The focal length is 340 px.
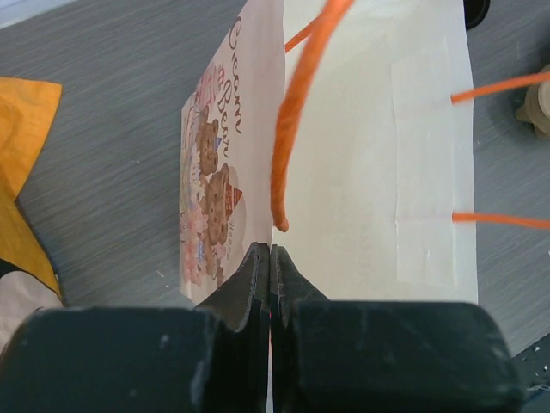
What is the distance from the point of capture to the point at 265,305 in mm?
83

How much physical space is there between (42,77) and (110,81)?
0.082 meters

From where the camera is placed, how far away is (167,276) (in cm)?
42.3

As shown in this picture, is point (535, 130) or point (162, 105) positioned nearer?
point (162, 105)

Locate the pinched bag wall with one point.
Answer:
[360, 155]

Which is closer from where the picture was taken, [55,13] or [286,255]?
[286,255]

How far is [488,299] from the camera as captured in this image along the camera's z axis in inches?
18.70

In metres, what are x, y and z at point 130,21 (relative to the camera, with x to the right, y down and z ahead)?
(-0.194, -0.249, 0.444)

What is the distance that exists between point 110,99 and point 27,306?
261 mm

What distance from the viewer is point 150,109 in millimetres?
437

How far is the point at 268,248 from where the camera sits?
135 mm

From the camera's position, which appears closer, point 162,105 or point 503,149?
point 162,105

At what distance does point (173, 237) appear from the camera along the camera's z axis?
1.403 ft

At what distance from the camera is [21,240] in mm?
363

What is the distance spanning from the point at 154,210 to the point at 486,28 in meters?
0.559

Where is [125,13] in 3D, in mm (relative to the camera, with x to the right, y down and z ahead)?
(-201, -259, 444)

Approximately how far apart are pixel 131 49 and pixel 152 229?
239 mm

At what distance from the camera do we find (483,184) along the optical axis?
489 millimetres
